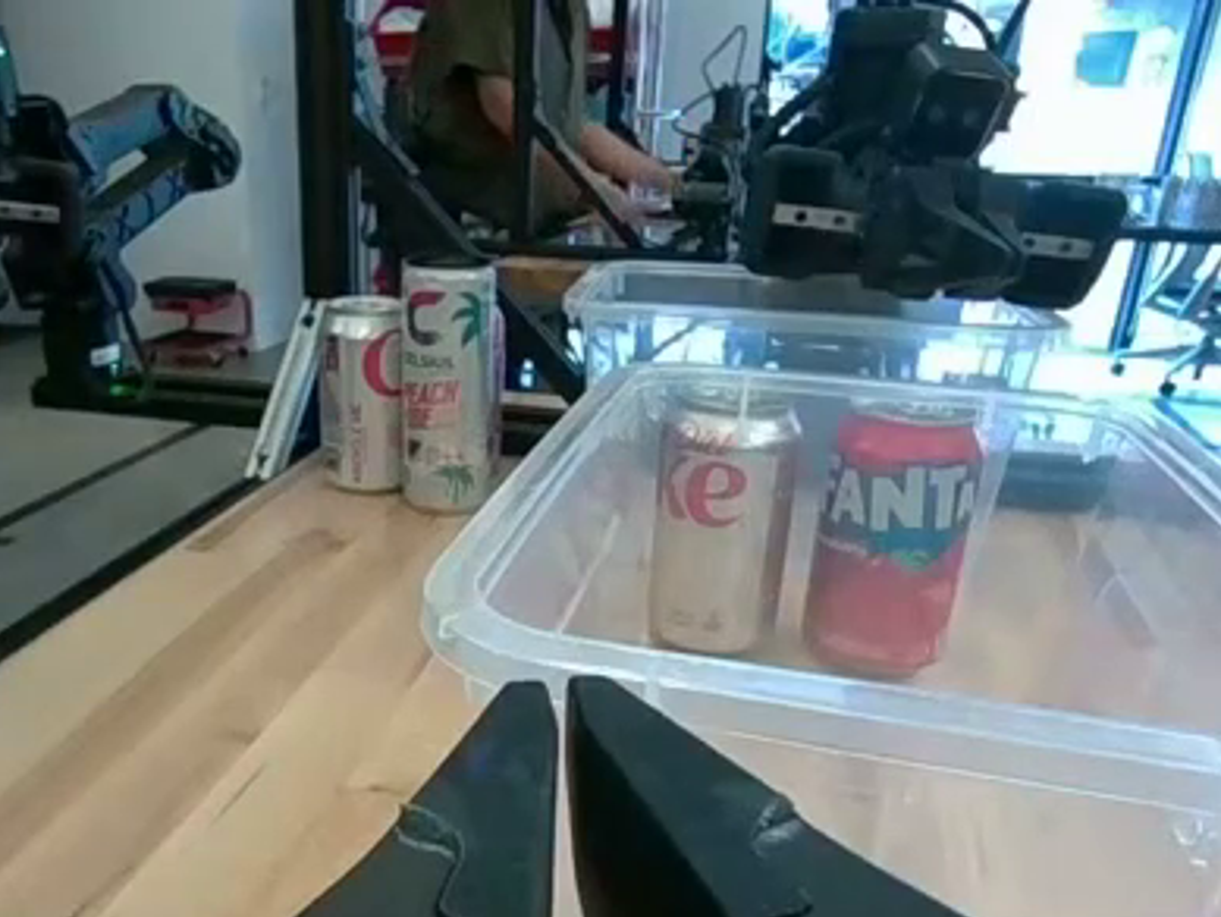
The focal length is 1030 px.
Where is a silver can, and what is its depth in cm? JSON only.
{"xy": [365, 328], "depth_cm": 64.4}
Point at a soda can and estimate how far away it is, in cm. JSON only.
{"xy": [456, 334], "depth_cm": 61.4}
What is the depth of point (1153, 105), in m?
3.67
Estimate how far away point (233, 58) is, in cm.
375.4
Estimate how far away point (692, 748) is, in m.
0.09
